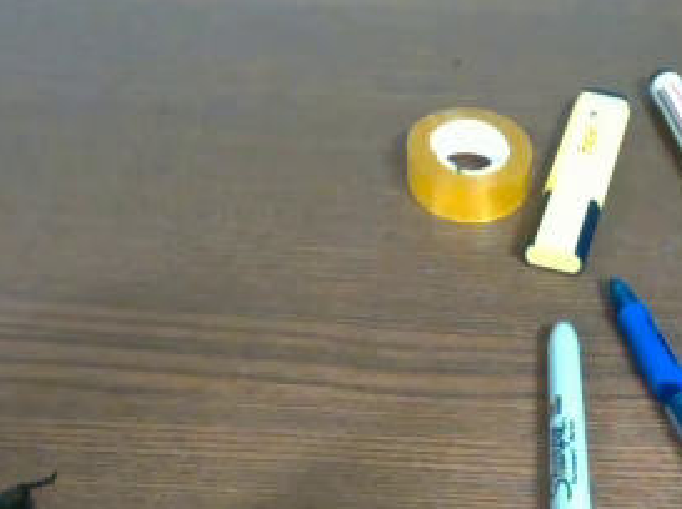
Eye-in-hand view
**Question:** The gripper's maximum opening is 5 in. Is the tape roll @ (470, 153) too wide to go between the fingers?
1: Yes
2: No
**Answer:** 2

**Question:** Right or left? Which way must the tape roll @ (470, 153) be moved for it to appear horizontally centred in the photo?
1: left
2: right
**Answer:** 1

